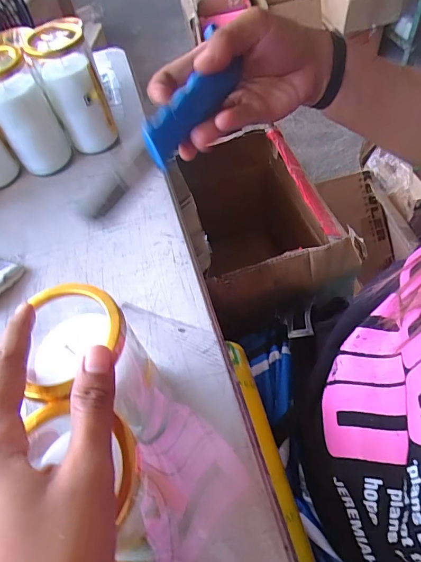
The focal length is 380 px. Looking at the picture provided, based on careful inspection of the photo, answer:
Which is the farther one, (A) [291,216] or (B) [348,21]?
(B) [348,21]

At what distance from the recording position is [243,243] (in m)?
1.022

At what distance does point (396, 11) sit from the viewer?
1762 mm

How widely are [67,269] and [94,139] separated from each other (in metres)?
0.200

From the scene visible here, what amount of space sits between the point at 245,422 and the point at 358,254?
31.0 centimetres

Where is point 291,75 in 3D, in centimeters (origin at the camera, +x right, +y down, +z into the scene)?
(6.5, -16.6, 30.8)

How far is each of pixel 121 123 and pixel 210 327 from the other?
363 millimetres

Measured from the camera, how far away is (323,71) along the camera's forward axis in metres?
0.322

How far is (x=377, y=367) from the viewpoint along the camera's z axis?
330mm

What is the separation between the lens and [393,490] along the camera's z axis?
264 mm

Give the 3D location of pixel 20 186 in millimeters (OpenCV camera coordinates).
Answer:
(-253, -126, 509)

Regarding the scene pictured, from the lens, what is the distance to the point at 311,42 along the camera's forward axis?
0.302 m

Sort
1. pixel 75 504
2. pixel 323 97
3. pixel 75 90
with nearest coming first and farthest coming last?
pixel 75 504 → pixel 323 97 → pixel 75 90

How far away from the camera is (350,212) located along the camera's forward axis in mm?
1128

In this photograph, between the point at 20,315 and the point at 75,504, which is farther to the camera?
the point at 20,315

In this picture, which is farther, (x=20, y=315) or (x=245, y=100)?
(x=245, y=100)

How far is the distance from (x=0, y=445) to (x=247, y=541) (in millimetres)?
267

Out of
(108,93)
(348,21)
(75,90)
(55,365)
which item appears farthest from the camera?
(348,21)

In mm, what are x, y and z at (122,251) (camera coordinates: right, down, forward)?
(-98, -33, 425)

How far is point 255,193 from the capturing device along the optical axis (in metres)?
0.904

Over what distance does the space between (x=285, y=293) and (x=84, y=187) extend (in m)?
0.298

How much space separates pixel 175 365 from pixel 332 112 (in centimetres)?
27.2

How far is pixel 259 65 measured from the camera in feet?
0.955
